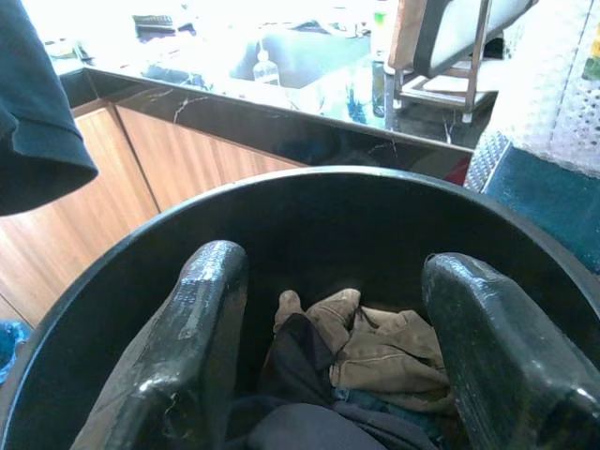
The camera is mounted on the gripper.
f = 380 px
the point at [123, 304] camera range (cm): 26.6
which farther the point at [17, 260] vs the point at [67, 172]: point at [17, 260]
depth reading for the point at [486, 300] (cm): 7.0
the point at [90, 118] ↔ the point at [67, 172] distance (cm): 102.7
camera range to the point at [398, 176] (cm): 28.9
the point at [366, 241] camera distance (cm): 33.6
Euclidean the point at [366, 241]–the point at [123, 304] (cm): 20.0
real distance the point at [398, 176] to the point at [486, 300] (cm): 22.8
